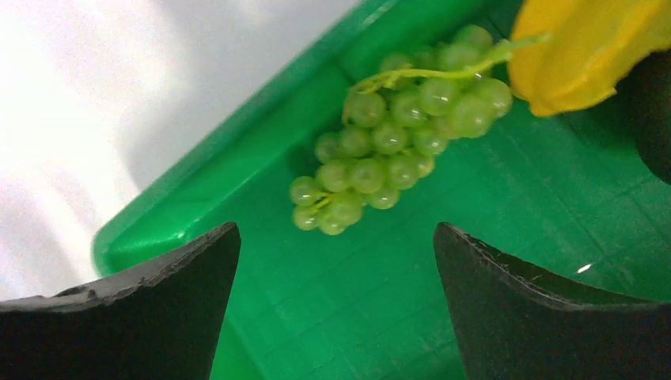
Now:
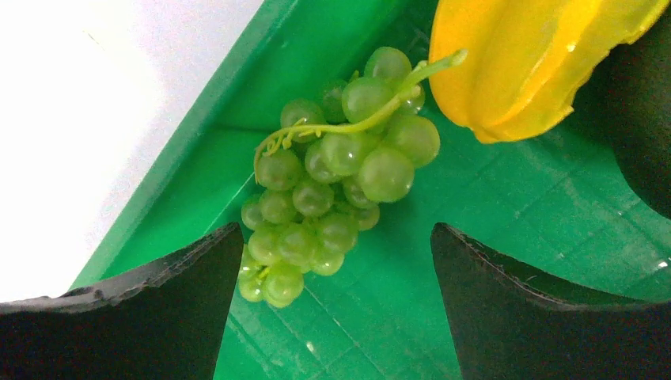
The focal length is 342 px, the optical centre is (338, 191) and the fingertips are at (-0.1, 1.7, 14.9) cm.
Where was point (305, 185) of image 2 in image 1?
[386, 125]
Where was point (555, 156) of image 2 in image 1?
[580, 139]
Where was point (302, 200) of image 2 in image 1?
[382, 137]
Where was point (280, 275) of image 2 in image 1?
[344, 202]
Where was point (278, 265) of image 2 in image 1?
[343, 194]
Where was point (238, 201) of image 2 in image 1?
[301, 143]
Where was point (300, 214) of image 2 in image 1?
[373, 151]
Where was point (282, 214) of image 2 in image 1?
[358, 148]
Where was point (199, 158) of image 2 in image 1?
[301, 91]
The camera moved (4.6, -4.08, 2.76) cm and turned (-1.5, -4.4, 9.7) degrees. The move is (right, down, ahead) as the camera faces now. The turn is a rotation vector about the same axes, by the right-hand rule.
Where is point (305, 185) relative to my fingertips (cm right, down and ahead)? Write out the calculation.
Same point in image 1: (386, 125)
Lens distortion: small
Without the rotation = (386, 125) rotated by (1.5, 4.4, -9.7) degrees = (400, 105)
Disparity in x = 400 − 305 = 95 px
Pixels from centre = 400 − 338 = 62 px
Depth = (focal length × move right − pixels from centre × move ahead) ÷ disparity = (342 × 4.6 − 62 × 2.76) ÷ 95 = (1573.2 − 171.12) ÷ 95 = 1402.08 ÷ 95 = 14.8 cm
Right of the camera = (x − centre x) × depth ÷ focal length = (305 − 338) × 14.8 ÷ 342 = -1.4 cm
Down from the camera = (y − centre y) × depth ÷ focal length = (185 − 191) × 14.8 ÷ 342 = -0.3 cm
From the fingertips = (right, down, depth) − fingertips = (-1.4, -0.3, 14.8) − (-0.1, 1.7, 14.9) = (-1.3, -2.0, -0.1) cm
Would closing now pinch that exact spot? maybe
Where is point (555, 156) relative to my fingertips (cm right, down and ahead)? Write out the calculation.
Same point in image 1: (580, 139)
Lens distortion: small
Without the rotation = (580, 139) rotated by (1.5, 4.4, -9.7) degrees = (609, 81)
Disparity in y = 81 − 156 = -75 px
Pixels from centre = 81 − 191 = -110 px
Depth = (focal length × move down − pixels from centre × move ahead) ÷ disparity = (342 × (-4.08) − (-110) × 2.76) ÷ (-75) = (-1395.36 − (-303.6)) ÷ (-75) = -1091.76 ÷ (-75) = 14.6 cm
Right of the camera = (x − centre x) × depth ÷ focal length = (555 − 338) × 14.6 ÷ 342 = 9.3 cm
Down from the camera = (y − centre y) × depth ÷ focal length = (156 − 191) × 14.6 ÷ 342 = -1.5 cm
From the fingertips = (right, down, depth) − fingertips = (9.3, -1.5, 14.6) − (-0.1, 1.7, 14.9) = (9.4, -3.2, -0.3) cm
Would closing now pinch that exact spot? no
